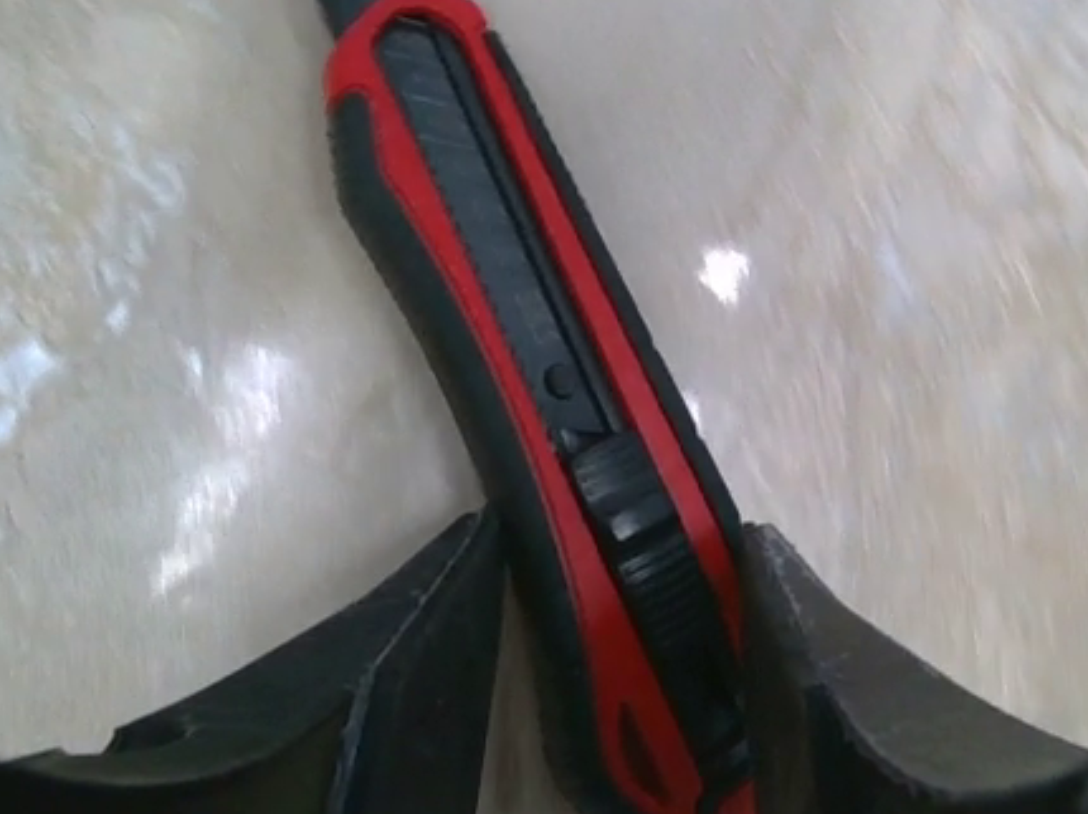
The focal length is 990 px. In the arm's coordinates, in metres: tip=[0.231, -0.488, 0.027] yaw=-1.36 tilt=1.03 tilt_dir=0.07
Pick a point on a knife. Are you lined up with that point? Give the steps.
Knife: pixel (532, 347)
Going straight down, the gripper lands at: (619, 542)
Gap right in the image ~ -0.015 m
Gap up in the image ~ 0.027 m
Image right, in the arm's axes = (cos(yaw), sin(yaw)) = (cos(-1.36), sin(-1.36)) = (0.209, -0.978)
Image up, in the arm's axes = (-sin(yaw), cos(yaw)) = (0.978, 0.209)
Move = gap right * image right + gap up * image up = -0.015 * (0.209, -0.978) + 0.027 * (0.978, 0.209) = (0.023, 0.020) m
Target = tip + move = (0.231, -0.488) + (0.023, 0.020) = (0.254, -0.468) m
Length of the move = sqrt(0.023**2 + 0.020**2) = 0.030 m
Lined up (within 0.02 m)? 0.030 >= 0.02, so no
